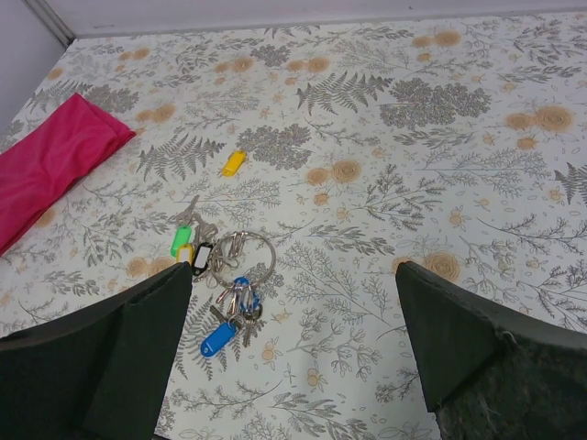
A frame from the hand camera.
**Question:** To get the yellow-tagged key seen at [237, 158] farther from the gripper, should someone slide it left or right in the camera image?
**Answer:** left

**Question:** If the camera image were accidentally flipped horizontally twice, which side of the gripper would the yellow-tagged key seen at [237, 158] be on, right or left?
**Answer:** left

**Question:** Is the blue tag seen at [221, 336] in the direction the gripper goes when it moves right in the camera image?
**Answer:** no

